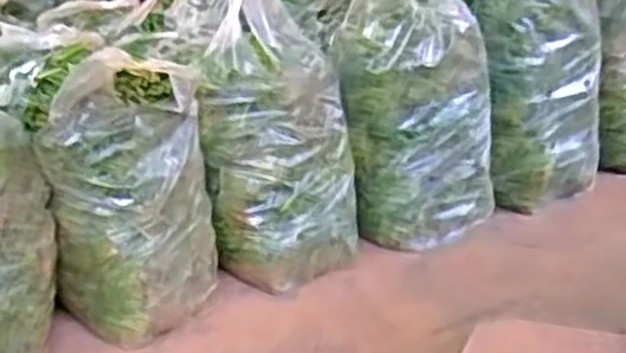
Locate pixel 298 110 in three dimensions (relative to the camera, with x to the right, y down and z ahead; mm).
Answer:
(-28, -125, 1629)

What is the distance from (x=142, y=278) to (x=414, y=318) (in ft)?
1.676

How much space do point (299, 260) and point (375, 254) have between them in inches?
9.04

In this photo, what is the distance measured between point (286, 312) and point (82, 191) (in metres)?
0.460

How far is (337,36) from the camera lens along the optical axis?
172.5 cm

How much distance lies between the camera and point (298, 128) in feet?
5.341

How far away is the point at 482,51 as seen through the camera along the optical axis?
179.5cm

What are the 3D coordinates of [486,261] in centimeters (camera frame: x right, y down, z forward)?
(36.0, 17.7, 177.3)

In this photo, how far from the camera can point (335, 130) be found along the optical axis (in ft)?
5.533

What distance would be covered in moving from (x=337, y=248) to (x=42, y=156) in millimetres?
626

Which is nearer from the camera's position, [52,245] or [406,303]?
[52,245]

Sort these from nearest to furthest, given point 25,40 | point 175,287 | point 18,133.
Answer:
1. point 18,133
2. point 175,287
3. point 25,40

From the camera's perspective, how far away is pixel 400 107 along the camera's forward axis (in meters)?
1.714

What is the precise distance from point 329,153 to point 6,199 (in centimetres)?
63.0

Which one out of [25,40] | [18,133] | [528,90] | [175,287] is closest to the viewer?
[18,133]

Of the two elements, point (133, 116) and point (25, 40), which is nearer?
point (133, 116)

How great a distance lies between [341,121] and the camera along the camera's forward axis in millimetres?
1692

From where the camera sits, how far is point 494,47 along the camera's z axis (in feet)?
6.050

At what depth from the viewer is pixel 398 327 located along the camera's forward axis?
1545mm

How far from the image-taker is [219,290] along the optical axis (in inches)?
65.66

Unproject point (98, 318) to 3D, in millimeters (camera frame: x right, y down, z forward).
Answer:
(-387, 255, 1492)

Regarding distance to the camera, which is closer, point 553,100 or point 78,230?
point 78,230

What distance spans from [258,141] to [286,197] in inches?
4.90
